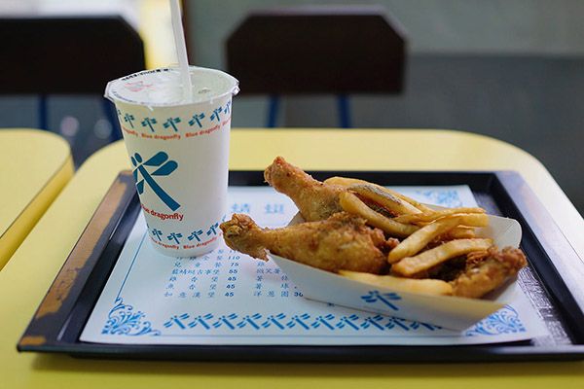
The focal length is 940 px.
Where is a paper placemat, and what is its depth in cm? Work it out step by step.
Pixel: (263, 295)
Edges: (103, 291), (528, 302)
Size in the image = √((528 - 103)² + (302 - 291)²) = 425 px
Physical size ≈ 32.8 cm
Distance = focal length × physical size / size in the image = 940 × 32.8 / 425 = 72.5 cm
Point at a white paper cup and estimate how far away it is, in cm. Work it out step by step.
Pixel: (177, 153)
Edges: (167, 69), (191, 256)
Size in the image = √((191 - 167)² + (256 - 69)²) = 189 px
Physical size ≈ 15.3 cm
Distance = focal length × physical size / size in the image = 940 × 15.3 / 189 = 76.1 cm
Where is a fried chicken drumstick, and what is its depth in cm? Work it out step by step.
Pixel: (312, 243)
Edges: (223, 233), (381, 249)
Size in the image = √((381 - 223)² + (249 - 233)²) = 159 px
Physical size ≈ 12.0 cm
Distance = focal length × physical size / size in the image = 940 × 12.0 / 159 = 70.9 cm
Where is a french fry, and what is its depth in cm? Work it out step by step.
Pixel: (402, 283)
Edges: (339, 273), (452, 290)
Size in the image = √((452 - 339)² + (290 - 273)²) = 114 px
Physical size ≈ 8.2 cm
Distance = focal length × physical size / size in the image = 940 × 8.2 / 114 = 67.6 cm
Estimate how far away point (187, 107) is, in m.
0.733
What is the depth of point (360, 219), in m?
0.725
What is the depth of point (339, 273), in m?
0.700
